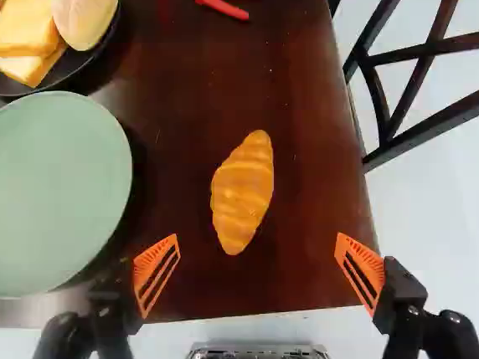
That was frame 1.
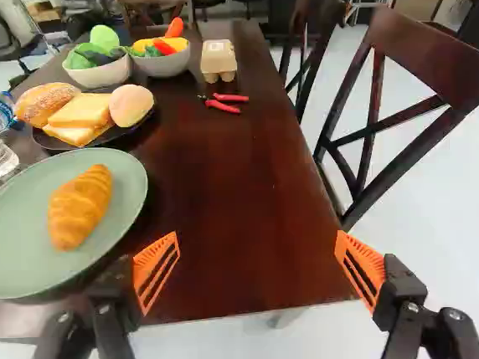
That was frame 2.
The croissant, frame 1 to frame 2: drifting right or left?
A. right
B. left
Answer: B
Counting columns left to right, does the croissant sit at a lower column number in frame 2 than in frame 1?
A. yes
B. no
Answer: A
